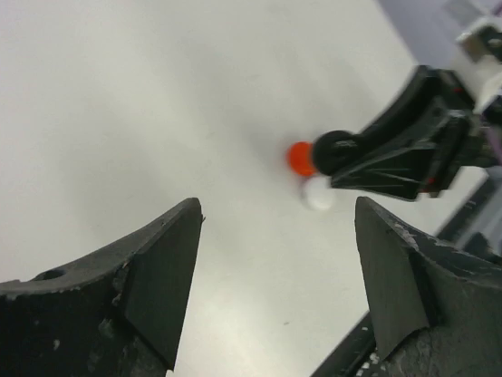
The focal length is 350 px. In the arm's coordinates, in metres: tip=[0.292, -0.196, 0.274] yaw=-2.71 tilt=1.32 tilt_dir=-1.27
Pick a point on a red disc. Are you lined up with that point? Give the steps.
Red disc: at (299, 152)
Where the gripper would land if lowered straight down: (163, 270)
Gap right in the picture ≈ 0.160 m
Gap up in the picture ≈ 0.160 m
Picture right, in the arm's axes = (cos(yaw), sin(yaw)) = (cos(-2.71), sin(-2.71)) = (-0.908, -0.418)
Picture up, in the arm's axes = (-sin(yaw), cos(yaw)) = (0.418, -0.908)
Move = gap right × picture right + gap up × picture up = 0.160 × (-0.908, -0.418) + 0.160 × (0.418, -0.908) = (-0.078, -0.212) m
Goal = tip + move = (0.292, -0.196) + (-0.078, -0.212) = (0.214, -0.408) m
Length of the move = √((-0.078)² + (-0.212)²) = 0.226 m
Lined up (within 0.02 m)? 0.226 ≥ 0.02, so no
